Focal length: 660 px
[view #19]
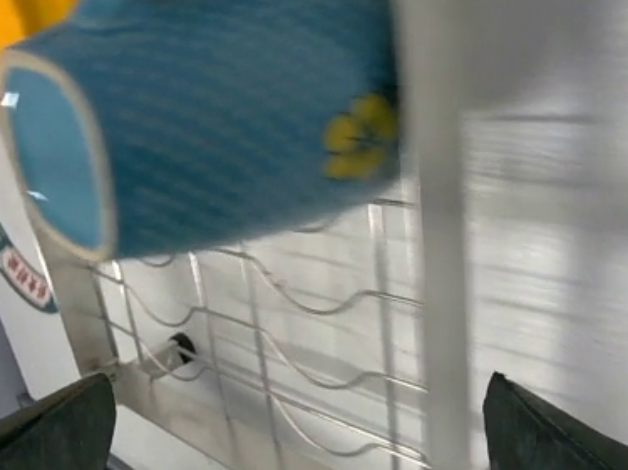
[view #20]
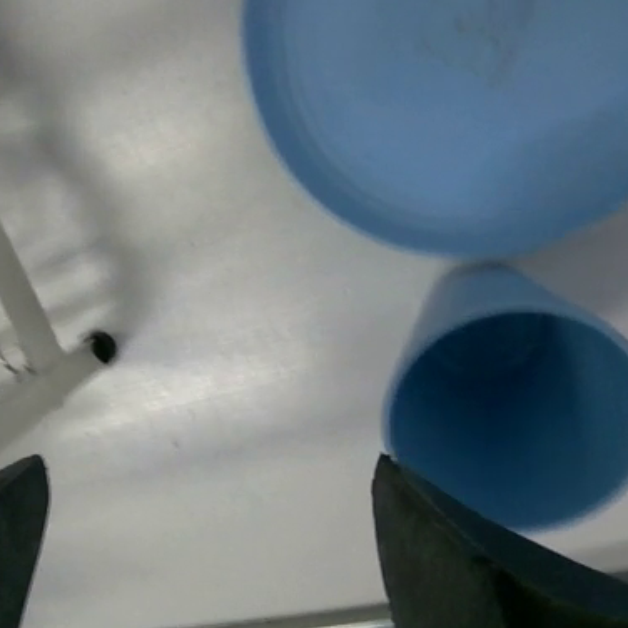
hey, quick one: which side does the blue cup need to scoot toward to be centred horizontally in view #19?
right
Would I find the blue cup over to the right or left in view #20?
right
